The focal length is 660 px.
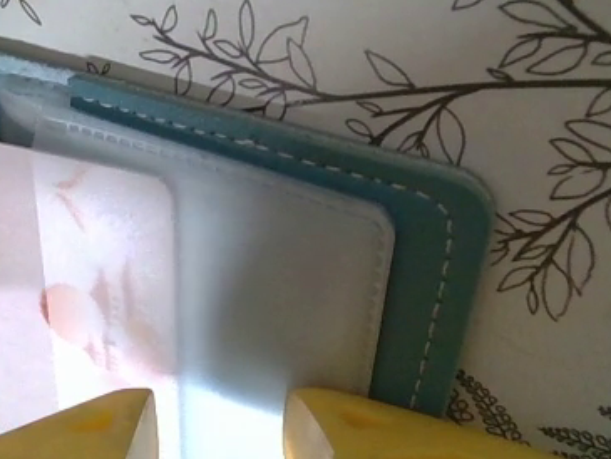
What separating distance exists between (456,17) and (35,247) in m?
0.072

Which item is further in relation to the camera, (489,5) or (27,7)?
(27,7)

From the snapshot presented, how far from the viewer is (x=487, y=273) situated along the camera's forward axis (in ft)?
0.253

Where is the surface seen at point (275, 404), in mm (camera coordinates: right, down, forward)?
(-5, 25, 99)

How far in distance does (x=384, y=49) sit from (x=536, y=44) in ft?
0.049

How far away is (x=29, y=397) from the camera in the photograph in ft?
0.406

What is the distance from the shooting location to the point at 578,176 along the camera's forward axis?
0.221 feet

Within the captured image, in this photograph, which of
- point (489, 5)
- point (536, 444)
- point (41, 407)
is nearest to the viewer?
point (489, 5)

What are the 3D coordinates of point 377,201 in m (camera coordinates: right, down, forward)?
(0.008, -0.003, 0.076)

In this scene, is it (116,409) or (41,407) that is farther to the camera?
(41,407)

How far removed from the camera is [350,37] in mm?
70

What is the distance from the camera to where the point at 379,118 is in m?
0.073

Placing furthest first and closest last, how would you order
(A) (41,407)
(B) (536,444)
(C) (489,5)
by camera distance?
1. (A) (41,407)
2. (B) (536,444)
3. (C) (489,5)

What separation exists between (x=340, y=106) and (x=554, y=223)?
0.084 ft

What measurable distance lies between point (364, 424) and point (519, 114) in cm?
4.1

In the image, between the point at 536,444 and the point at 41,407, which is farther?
the point at 41,407

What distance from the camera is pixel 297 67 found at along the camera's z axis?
0.074 metres

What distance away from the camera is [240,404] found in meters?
0.101

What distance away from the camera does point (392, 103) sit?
72 mm

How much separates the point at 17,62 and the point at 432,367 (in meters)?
0.072

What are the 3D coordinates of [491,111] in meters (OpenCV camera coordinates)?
(0.019, -0.012, 0.068)

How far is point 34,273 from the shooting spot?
103 millimetres
